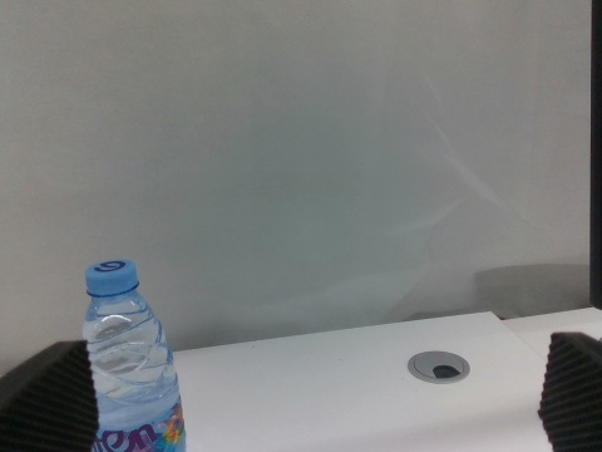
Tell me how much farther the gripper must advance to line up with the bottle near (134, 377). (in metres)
0.194 m
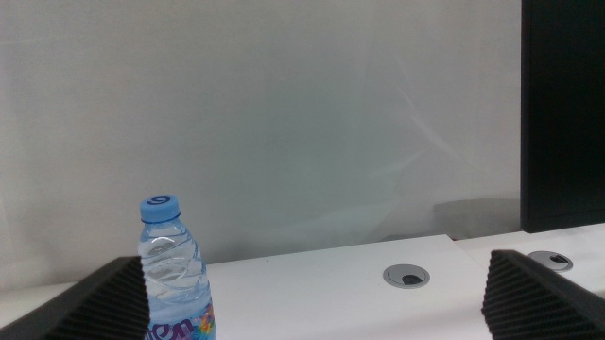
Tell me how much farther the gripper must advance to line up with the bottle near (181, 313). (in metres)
0.195 m
